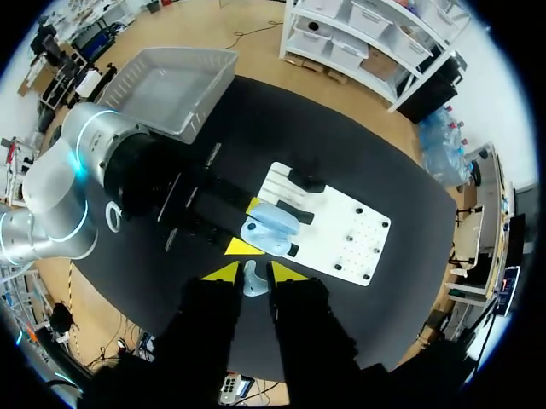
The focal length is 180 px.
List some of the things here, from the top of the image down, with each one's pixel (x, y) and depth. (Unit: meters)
- cardboard box: [295, 60], 1.246 m
- cardboard box: [309, 64], 1.234 m
- cardboard box: [339, 77], 1.214 m
- white metal shelf: [386, 89], 1.108 m
- gray plastic crate: [171, 92], 0.368 m
- white perforated board: [345, 239], 0.323 m

